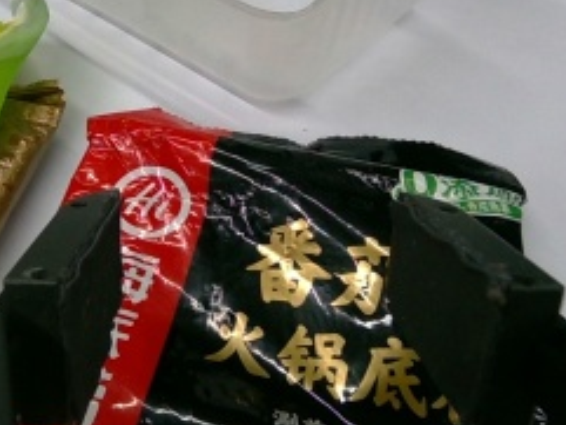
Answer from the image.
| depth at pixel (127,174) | 16.3 centimetres |
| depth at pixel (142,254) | 15.0 centimetres |
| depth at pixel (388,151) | 18.7 centimetres |
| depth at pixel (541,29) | 28.4 centimetres |
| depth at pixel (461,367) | 8.1 centimetres |
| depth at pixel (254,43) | 19.4 centimetres |
